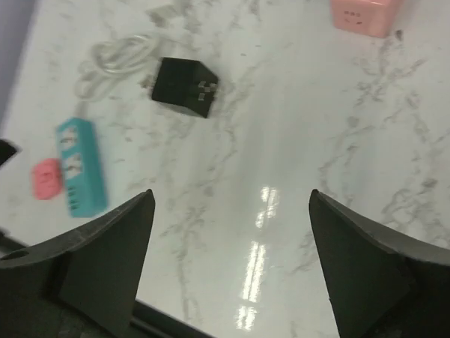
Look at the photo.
Operator: Relative to my gripper, is the small pink adapter near (365,4) on the left or the right?
A) left B) right
Robot: B
Operator: What is the depth gap between the gripper fingertips and the small pink adapter near (365,4), along the approach direction only?
A) 37.8 centimeters B) 21.7 centimeters
Robot: B
Operator: In which direction and by how much should the end effector translate sideways to align with the black cube near (185,86)?
A) 5.6 centimeters to the left B) 5.6 centimeters to the right
Robot: A
Operator: I want to know how far the black cube near (185,86) is from the camera.
A) 21.7 centimeters B) 35.3 centimeters C) 13.4 centimeters
Robot: B
